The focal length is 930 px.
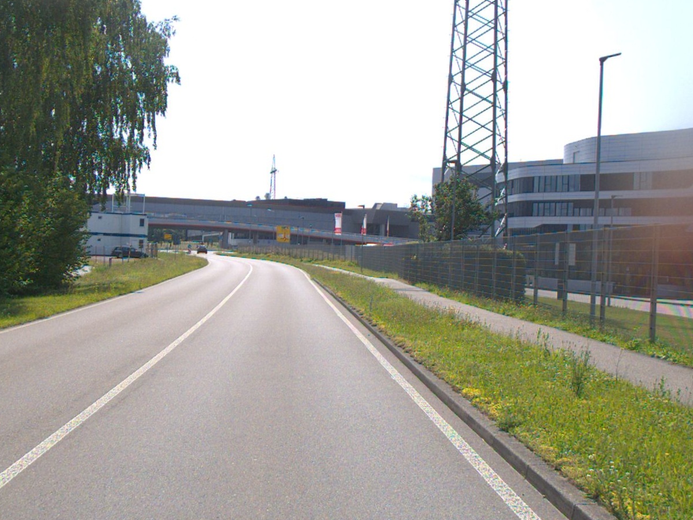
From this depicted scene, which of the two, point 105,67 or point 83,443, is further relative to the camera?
point 105,67

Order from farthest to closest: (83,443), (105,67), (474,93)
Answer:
(474,93), (105,67), (83,443)

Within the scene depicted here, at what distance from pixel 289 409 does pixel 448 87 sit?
5543 centimetres

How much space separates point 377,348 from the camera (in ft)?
47.7

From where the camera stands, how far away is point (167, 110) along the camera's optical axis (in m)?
38.8

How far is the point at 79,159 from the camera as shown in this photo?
3567 centimetres

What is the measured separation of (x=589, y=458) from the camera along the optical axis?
6420 millimetres

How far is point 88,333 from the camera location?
16.7 m

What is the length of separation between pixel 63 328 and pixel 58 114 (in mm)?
14843

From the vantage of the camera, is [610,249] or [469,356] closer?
[469,356]

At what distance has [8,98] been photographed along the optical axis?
2858cm

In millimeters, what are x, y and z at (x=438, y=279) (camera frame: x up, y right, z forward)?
(-751, 3776, 38906)

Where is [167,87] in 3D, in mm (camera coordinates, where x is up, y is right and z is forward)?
(6814, -7379, 38139)

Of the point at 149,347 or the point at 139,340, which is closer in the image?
the point at 149,347

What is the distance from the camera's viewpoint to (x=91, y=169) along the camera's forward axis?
3652 centimetres

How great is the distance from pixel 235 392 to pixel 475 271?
71.9ft

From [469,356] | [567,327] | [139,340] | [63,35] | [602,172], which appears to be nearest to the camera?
[469,356]

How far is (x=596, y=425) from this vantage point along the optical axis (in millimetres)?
7687

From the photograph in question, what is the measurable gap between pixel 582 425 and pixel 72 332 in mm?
11718

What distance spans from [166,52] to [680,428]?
33981 millimetres

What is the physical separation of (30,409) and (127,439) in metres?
1.86

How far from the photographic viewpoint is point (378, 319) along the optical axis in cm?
1832

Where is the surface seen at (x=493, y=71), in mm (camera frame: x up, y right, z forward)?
(11687, 9512, 61396)
